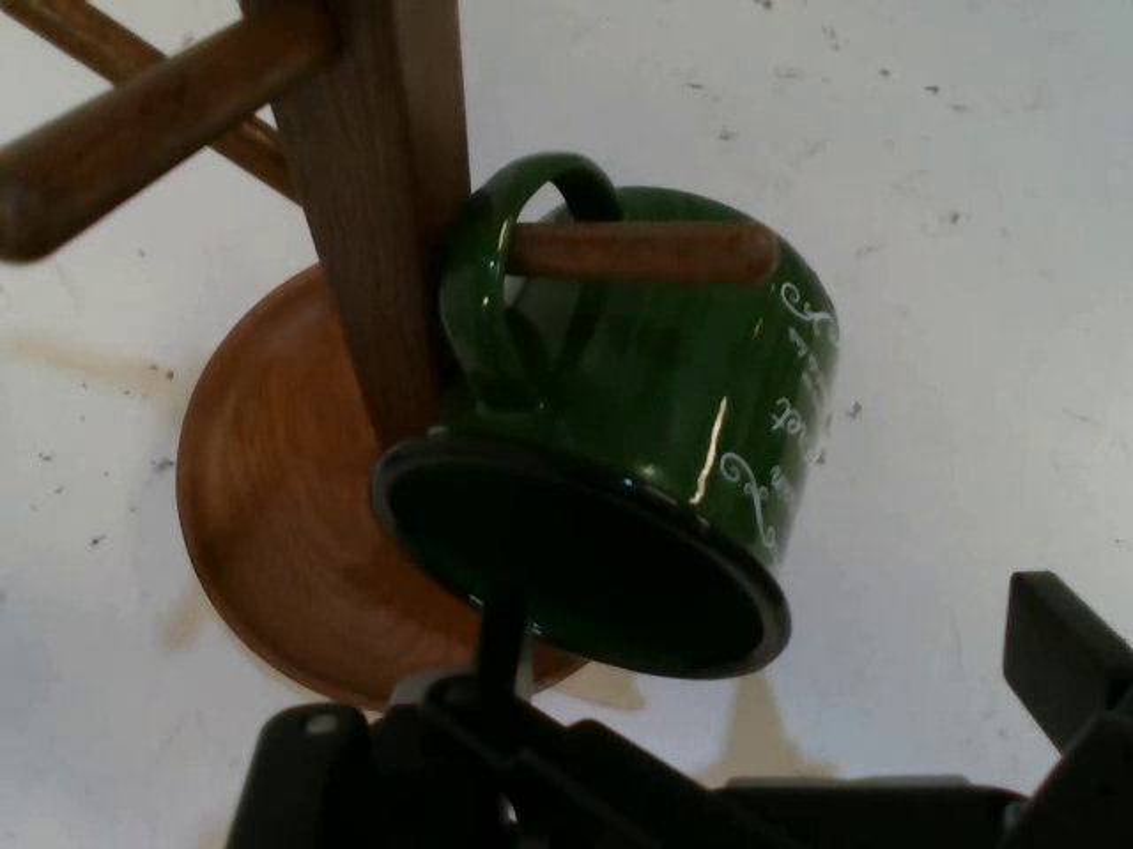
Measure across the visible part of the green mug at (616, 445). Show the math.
Actual size ≈ 10.8 cm
Edges: (553, 641), (698, 197)
Size in pixels = √((698 - 553)² + (641 - 197)²) = 467 px
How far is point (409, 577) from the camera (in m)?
0.306
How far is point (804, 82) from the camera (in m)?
0.395
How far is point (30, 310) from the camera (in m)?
0.351
